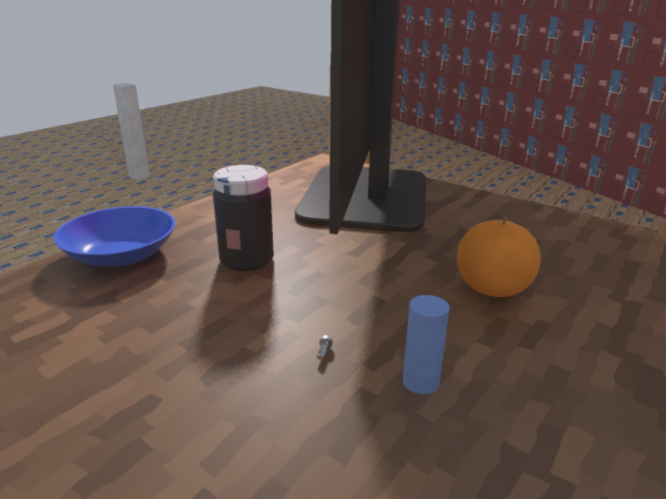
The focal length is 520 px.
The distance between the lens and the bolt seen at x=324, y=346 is 43.6 centimetres.
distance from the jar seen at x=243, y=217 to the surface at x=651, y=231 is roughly 51.4 centimetres
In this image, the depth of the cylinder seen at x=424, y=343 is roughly 37.7 centimetres.
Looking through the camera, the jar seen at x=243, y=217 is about 52.9 centimetres away.
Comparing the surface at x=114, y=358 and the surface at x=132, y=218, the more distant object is the surface at x=132, y=218.
